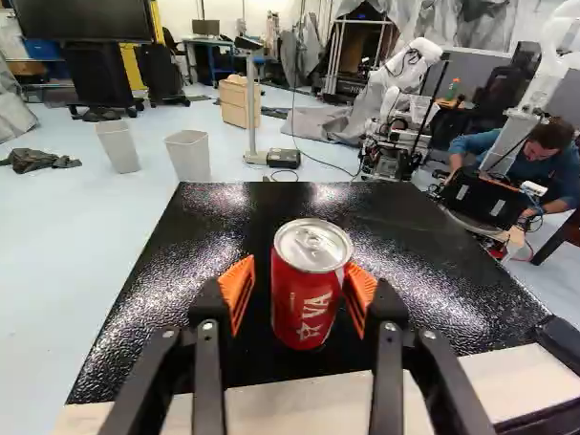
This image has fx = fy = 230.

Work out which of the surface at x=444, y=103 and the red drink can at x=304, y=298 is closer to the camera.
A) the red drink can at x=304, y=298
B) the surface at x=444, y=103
A

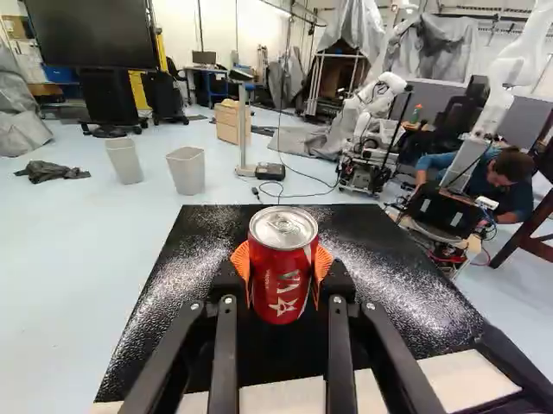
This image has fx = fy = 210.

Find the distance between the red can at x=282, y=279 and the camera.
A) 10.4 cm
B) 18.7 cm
B

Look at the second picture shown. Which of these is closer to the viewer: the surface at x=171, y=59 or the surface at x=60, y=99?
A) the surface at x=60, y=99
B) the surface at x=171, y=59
A

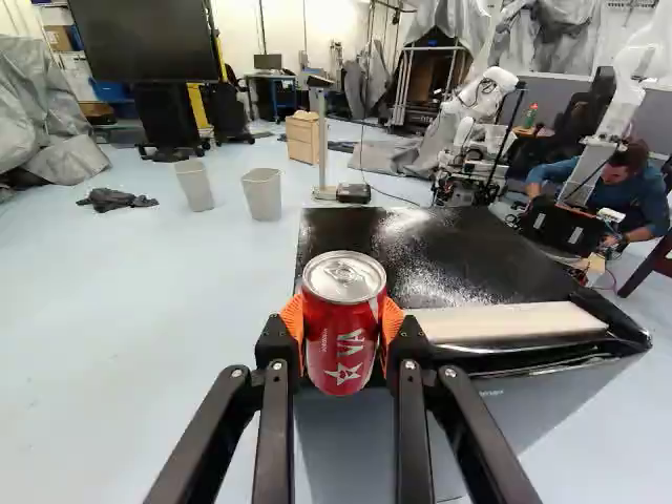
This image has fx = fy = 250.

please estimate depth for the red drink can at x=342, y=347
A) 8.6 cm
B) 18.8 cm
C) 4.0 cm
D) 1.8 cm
B

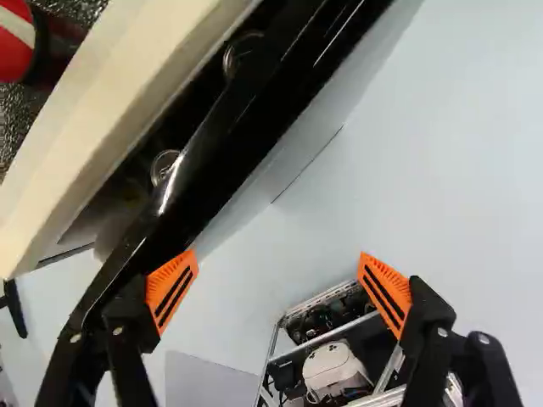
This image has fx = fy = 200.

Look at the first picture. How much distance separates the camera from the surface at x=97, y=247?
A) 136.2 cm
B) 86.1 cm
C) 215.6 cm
A

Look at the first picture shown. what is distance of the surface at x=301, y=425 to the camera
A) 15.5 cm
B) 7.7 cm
A

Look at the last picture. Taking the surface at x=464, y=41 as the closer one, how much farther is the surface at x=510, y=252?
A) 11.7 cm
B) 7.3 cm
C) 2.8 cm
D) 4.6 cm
A

